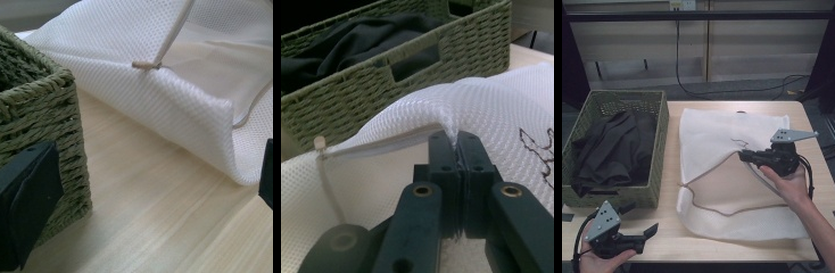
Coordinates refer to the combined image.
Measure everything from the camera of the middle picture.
**Question:** The handle cut-out seen at x=416, y=63 is how far from the camera?
Options: 36.1cm | 80.2cm | 53.8cm
**Answer:** 36.1cm

**Question:** The spot at x=484, y=41 is how far from the camera?
Options: 104.9cm | 63.6cm | 23.4cm | 38.6cm
**Answer:** 38.6cm

**Question:** The spot at x=529, y=17 is how far from the camera?
Options: 139.9cm | 95.5cm
**Answer:** 139.9cm

**Question:** The spot at x=455, y=73 is how far from the camera?
Options: 54.5cm | 38.3cm
**Answer:** 38.3cm

**Question:** The spot at x=347, y=165 is how far from the camera?
Options: 15.4cm | 33.1cm | 7.1cm
**Answer:** 15.4cm

**Question:** The spot at x=306, y=56 is how far from the camera?
Options: 81.0cm | 37.6cm
**Answer:** 37.6cm

**Question:** what is distance of the spot at x=297, y=177 to the camera
Options: 10.1cm | 14.7cm | 21.5cm | 6.9cm
**Answer:** 14.7cm

